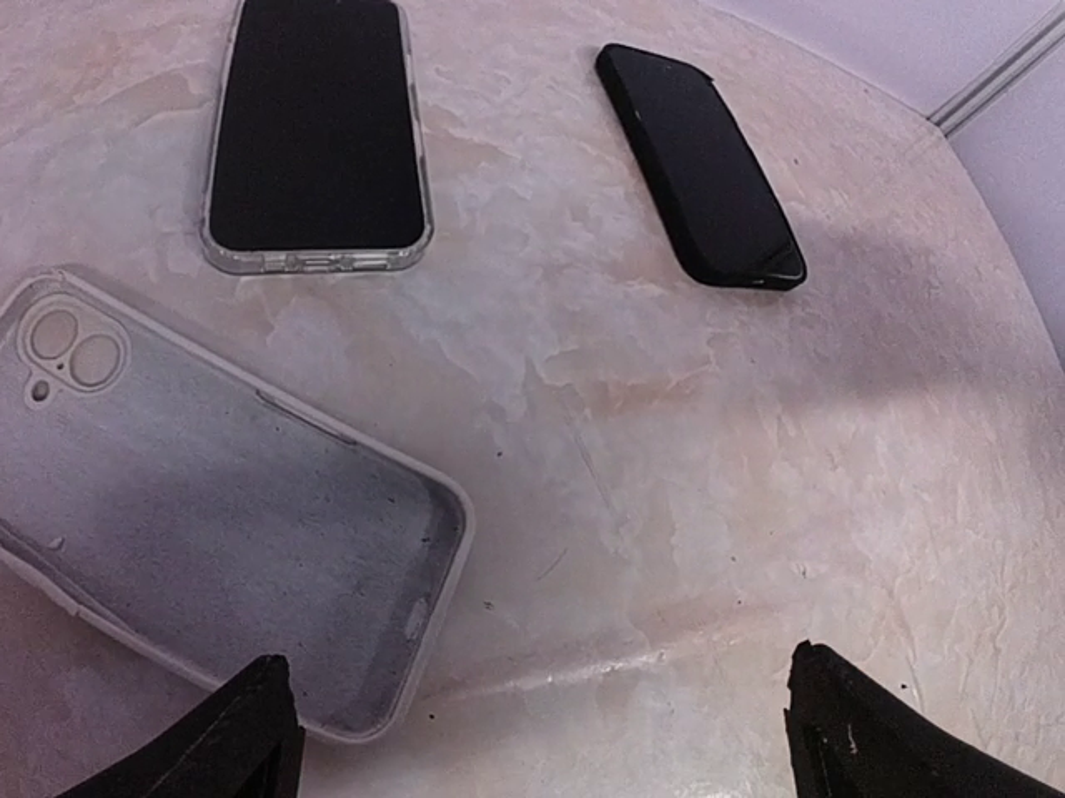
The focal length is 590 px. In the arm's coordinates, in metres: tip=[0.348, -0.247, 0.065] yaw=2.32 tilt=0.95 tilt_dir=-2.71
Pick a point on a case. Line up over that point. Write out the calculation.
Case: pixel (205, 516)
Where the gripper would land: (452, 676)
Gap right in the image ≈ -0.069 m
Gap up in the image ≈ 0.036 m
Image right, in the arm's axes = (cos(yaw), sin(yaw)) = (cos(2.32), sin(2.32)) = (-0.681, 0.732)
Image up, in the arm's axes = (-sin(yaw), cos(yaw)) = (-0.732, -0.681)
Move = gap right * image right + gap up * image up = -0.069 * (-0.681, 0.732) + 0.036 * (-0.732, -0.681) = (0.021, -0.075) m
Goal = tip + move = (0.348, -0.247) + (0.021, -0.075) = (0.369, -0.322) m
Length of the move = sqrt(0.021^2 + (-0.075)^2) = 0.078 m
Lined up already (within 0.02 m)? 0.078 >= 0.02, so no
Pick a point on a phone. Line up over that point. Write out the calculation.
Phone: pixel (317, 183)
Where the gripper would land: (452, 676)
Gap right in the image ≈ -0.055 m
Gap up in the image ≈ 0.142 m
Image right, in the arm's axes = (cos(yaw), sin(yaw)) = (cos(2.32), sin(2.32)) = (-0.681, 0.732)
Image up, in the arm's axes = (-sin(yaw), cos(yaw)) = (-0.732, -0.681)
Move = gap right * image right + gap up * image up = -0.055 * (-0.681, 0.732) + 0.142 * (-0.732, -0.681) = (-0.066, -0.137) m
Goal = tip + move = (0.348, -0.247) + (-0.066, -0.137) = (0.282, -0.384) m
Length of the move = sqrt((-0.066)^2 + (-0.137)^2) = 0.152 m
Lined up already (within 0.02 m)? 0.152 >= 0.02, so no
